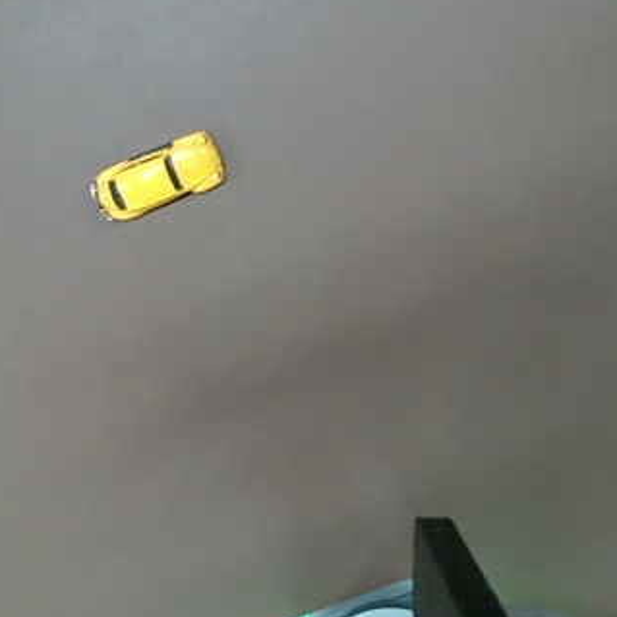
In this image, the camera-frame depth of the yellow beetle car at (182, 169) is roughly 60.5cm.
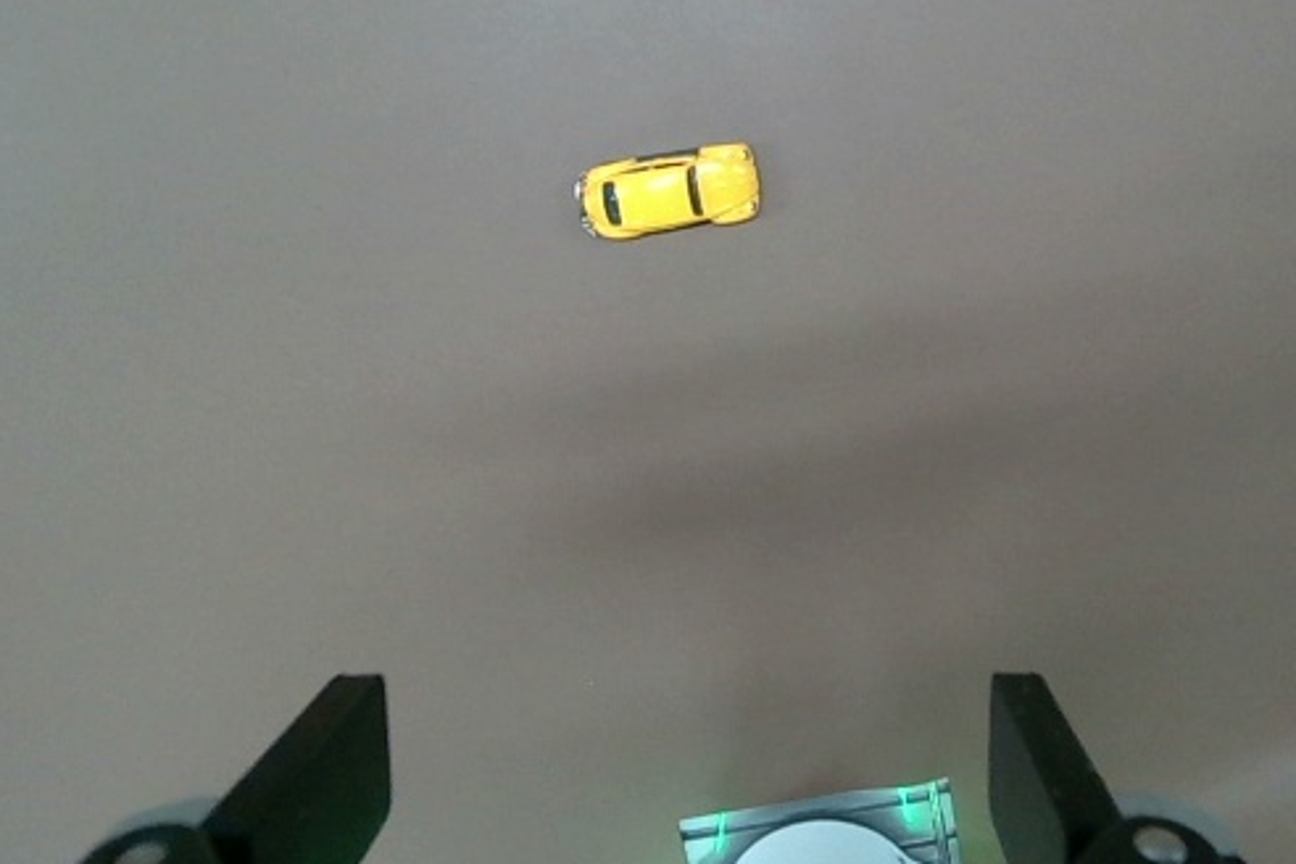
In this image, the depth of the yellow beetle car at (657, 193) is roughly 60.2cm.
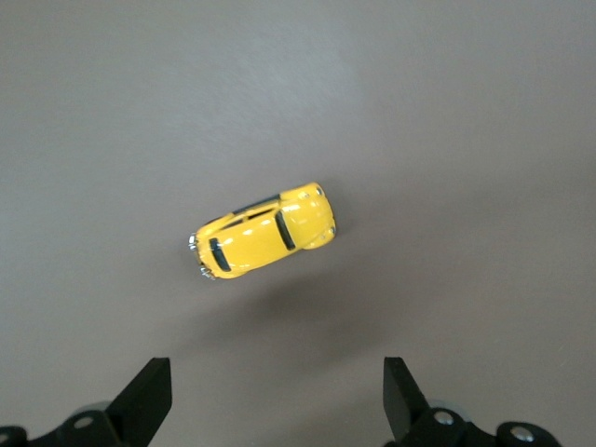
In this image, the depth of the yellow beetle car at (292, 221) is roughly 25.6cm.
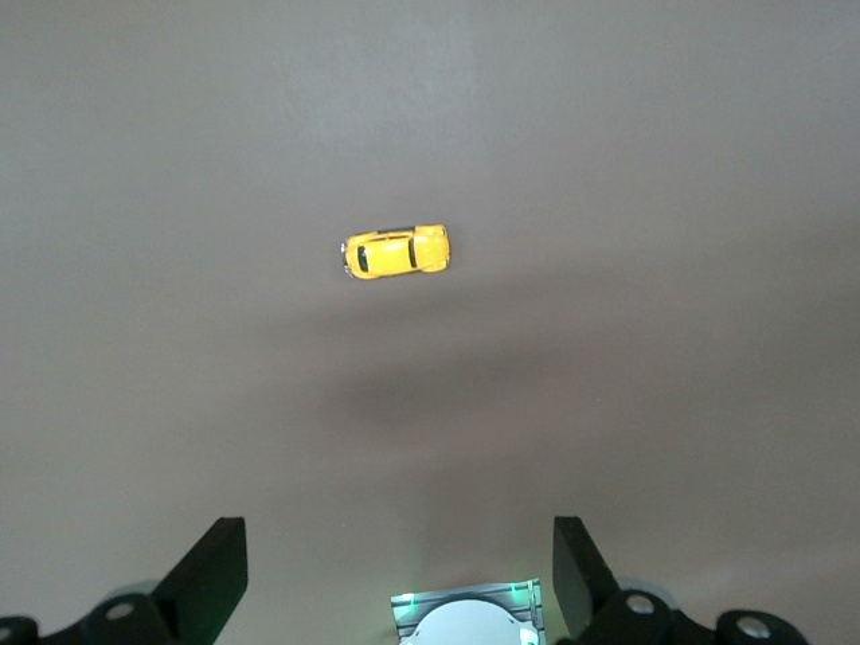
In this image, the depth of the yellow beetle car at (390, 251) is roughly 51.5cm.
